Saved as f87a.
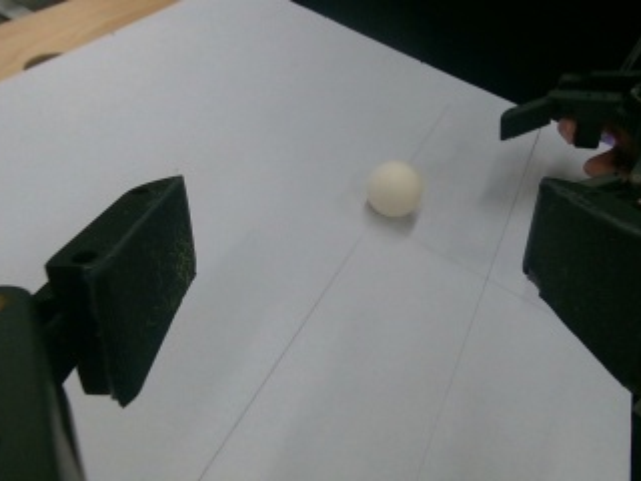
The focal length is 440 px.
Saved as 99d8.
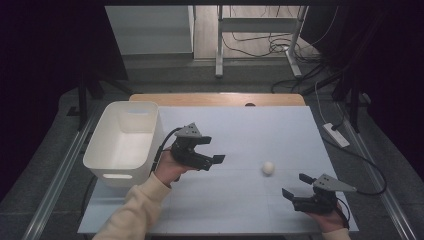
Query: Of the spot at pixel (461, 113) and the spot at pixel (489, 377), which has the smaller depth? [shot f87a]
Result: The spot at pixel (489, 377)
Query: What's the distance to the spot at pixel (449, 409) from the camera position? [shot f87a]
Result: 0.242 meters
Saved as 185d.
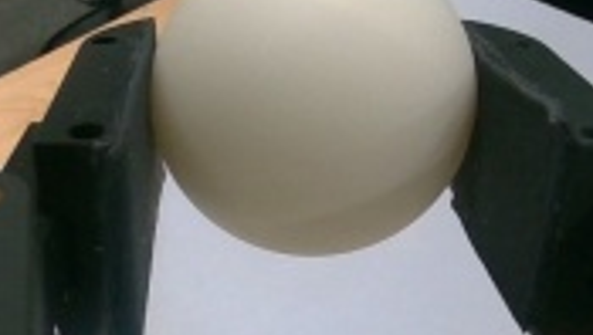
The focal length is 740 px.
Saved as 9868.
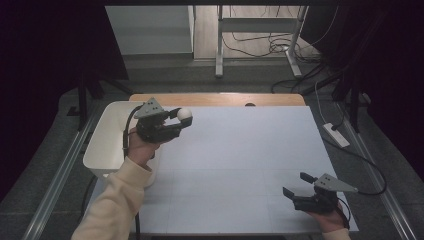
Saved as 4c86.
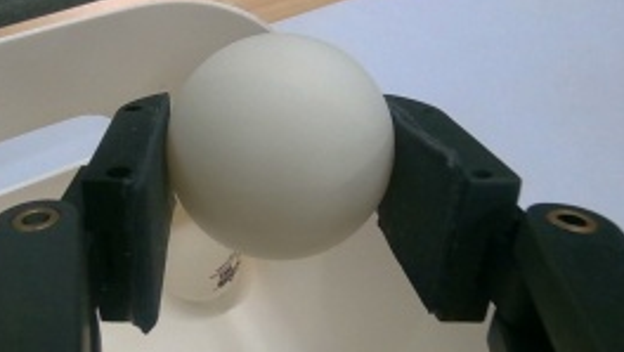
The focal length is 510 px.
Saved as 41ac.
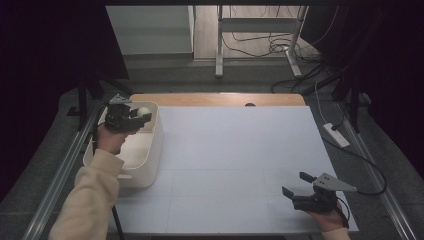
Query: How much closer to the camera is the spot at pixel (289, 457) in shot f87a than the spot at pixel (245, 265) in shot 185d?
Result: 0.166 meters
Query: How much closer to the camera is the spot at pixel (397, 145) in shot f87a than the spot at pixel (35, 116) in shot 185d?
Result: 0.103 meters
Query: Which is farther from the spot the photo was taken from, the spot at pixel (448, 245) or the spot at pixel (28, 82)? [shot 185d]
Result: The spot at pixel (28, 82)
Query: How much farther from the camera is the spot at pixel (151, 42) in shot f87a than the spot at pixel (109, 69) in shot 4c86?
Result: 0.251 meters
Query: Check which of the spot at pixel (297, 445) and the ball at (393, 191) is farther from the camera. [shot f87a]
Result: The ball at (393, 191)
